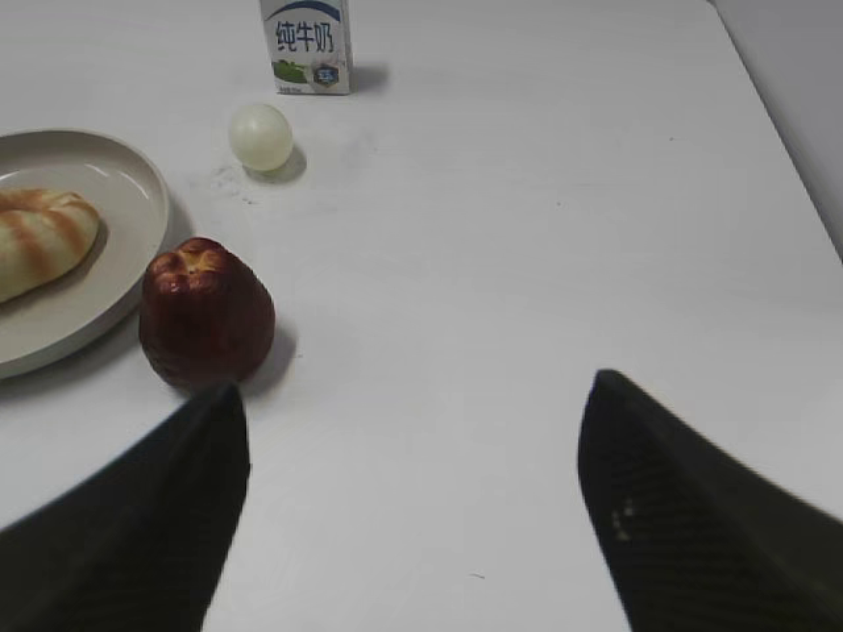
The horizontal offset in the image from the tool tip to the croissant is 24.0 cm to the left.
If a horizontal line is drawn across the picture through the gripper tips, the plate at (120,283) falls above it.
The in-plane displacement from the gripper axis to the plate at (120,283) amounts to 19.7 cm to the left and 10.5 cm down.
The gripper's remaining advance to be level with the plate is 31.2 cm.
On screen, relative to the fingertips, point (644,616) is lower.
